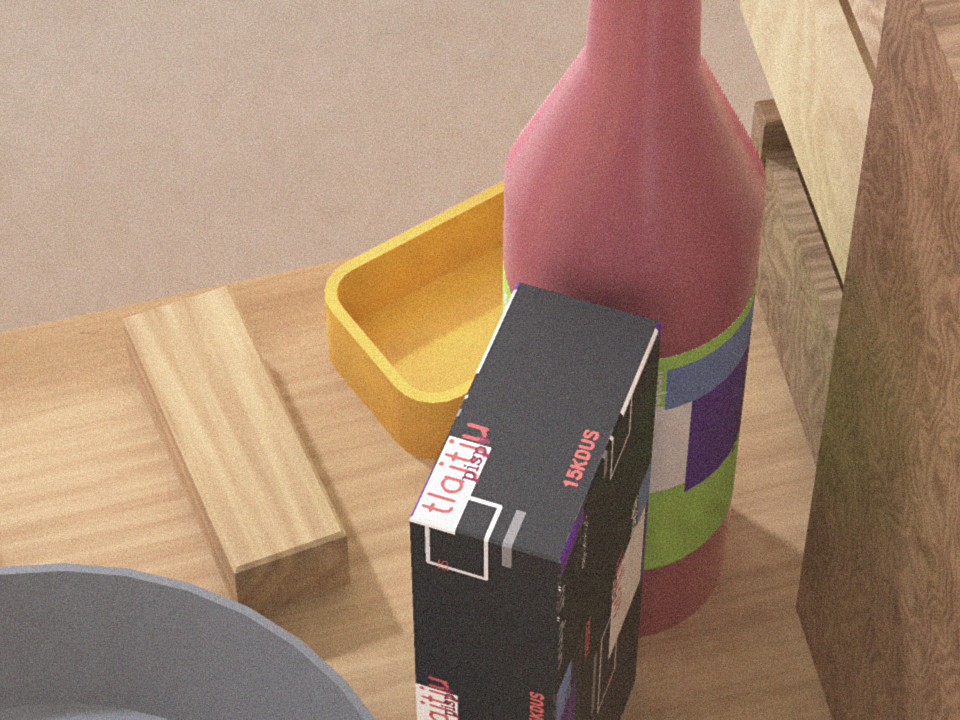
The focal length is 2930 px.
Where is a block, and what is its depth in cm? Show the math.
Location: (237, 452)
Opposite edges: (178, 476), (294, 425)
Size in the image = sqrt((294 - 178)**2 + (476 - 425)**2) = 127 px
Real size ~ 4.4 cm
Distance = focal length * real size / size in the image = 2930 * 4.4 / 127 = 101.5 cm
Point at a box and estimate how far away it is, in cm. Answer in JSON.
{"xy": [539, 520], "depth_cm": 77.1}
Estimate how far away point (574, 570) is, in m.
0.79
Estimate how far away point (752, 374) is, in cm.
104.1
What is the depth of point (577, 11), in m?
1.25
